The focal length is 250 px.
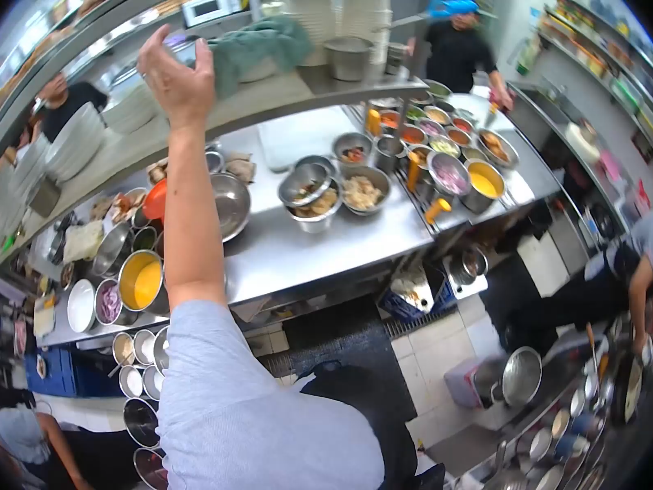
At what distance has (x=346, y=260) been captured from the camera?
0.810 m

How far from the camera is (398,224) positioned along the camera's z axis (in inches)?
33.80

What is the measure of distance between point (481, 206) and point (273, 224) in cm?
76.2

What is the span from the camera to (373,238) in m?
0.821

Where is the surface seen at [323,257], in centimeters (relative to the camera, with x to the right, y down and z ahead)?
(-1.0, 4.0, 80.9)

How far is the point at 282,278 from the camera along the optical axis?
0.783 metres

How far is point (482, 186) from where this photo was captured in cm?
77.7

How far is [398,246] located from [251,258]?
479 mm

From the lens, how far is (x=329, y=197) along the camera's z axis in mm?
692

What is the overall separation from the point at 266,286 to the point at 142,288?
1.373 feet

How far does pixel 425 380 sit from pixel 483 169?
1.213m

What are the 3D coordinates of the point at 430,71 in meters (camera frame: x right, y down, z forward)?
(0.741, -1.223, 1.353)

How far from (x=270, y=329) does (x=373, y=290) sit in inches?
26.26

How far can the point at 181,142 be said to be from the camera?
0.249 meters

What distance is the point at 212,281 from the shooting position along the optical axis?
29.5 centimetres

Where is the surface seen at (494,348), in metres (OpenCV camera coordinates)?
(1.130, 0.691, 1.305)

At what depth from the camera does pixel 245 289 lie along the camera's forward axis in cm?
75.7

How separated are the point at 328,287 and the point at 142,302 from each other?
34.69 inches
